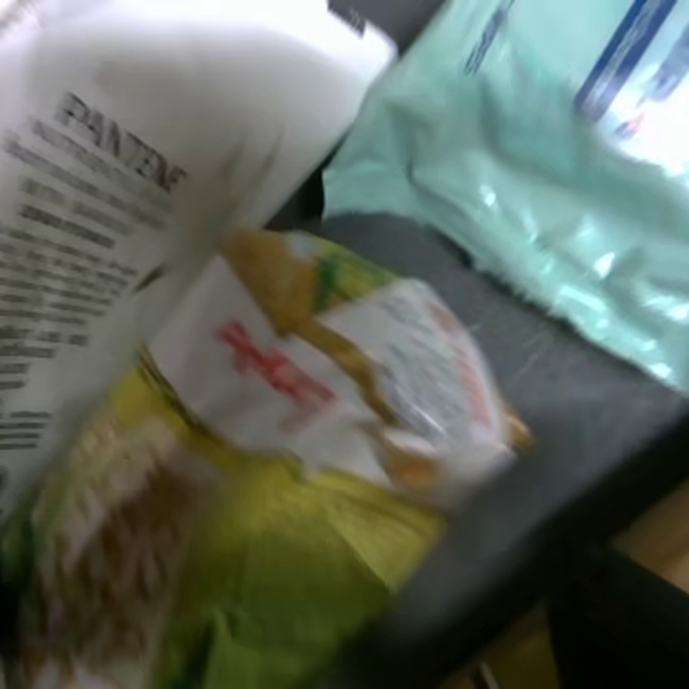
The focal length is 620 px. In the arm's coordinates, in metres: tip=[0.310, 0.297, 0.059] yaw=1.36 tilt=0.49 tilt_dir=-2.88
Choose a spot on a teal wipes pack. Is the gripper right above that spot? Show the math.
Teal wipes pack: at (626, 142)
Spot straight below the gripper: (257, 565)
Gap right in the image: about 0.053 m
Gap up in the image: about 0.064 m
Image right, in the arm's axes = (cos(yaw), sin(yaw)) = (cos(1.36), sin(1.36)) = (0.209, 0.978)
Image up, in the arm's axes = (-sin(yaw), cos(yaw)) = (-0.978, 0.209)
Move = gap right * image right + gap up * image up = 0.053 * (0.209, 0.978) + 0.064 * (-0.978, 0.209) = (-0.052, 0.065) m
New position = tip + move = (0.310, 0.297) + (-0.052, 0.065) = (0.258, 0.362) m
Distance to move = sqrt((-0.052)^2 + 0.065^2) = 0.083 m
Lined up (within 0.02 m)? 0.083 >= 0.02, so no
